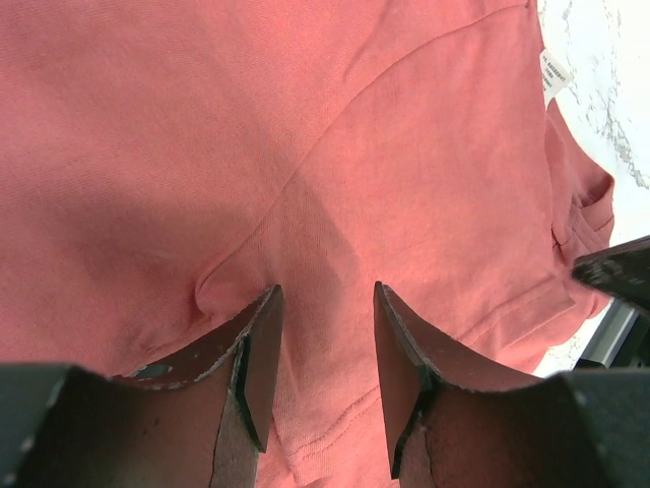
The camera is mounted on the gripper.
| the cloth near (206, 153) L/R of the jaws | Left. |
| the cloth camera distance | 6 inches. |
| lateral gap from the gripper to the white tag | 6 inches right. |
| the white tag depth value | 10 inches. |
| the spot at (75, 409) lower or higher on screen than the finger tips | Lower. |
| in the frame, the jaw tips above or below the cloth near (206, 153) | Below. |
